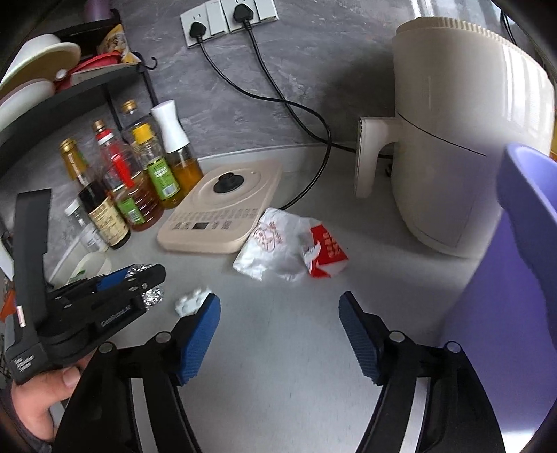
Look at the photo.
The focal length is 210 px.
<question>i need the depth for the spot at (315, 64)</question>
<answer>26.0 cm</answer>
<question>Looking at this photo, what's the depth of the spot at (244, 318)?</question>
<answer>20.4 cm</answer>
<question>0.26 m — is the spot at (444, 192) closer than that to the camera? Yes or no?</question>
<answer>yes</answer>
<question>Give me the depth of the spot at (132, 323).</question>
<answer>21.7 cm</answer>
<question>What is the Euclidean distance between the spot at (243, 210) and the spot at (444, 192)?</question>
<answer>24.7 cm</answer>
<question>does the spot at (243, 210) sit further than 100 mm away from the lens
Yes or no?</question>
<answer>yes</answer>
